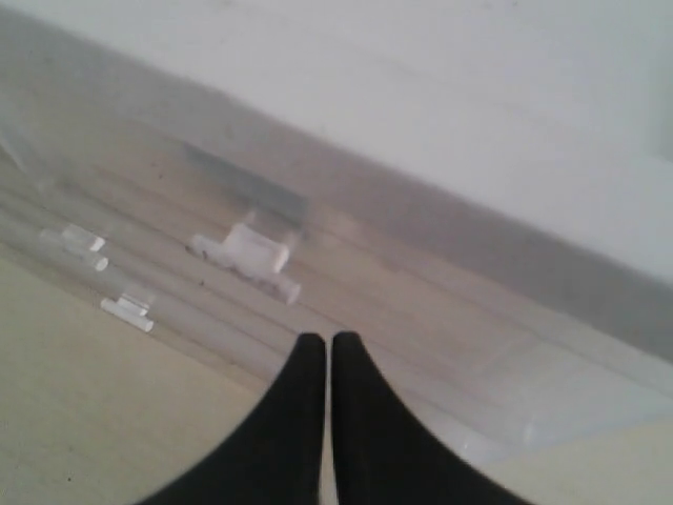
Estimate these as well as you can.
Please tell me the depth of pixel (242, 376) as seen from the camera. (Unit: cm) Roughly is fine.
Roughly 29 cm from the viewpoint.
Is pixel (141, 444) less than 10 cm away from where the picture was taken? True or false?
false
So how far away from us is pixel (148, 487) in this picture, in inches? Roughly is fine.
It's about 10 in away.
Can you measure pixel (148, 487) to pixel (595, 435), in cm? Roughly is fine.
approx 23 cm
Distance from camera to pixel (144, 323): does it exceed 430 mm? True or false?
false
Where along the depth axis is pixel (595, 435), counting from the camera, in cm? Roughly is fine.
Pixel (595, 435) sits about 28 cm away.
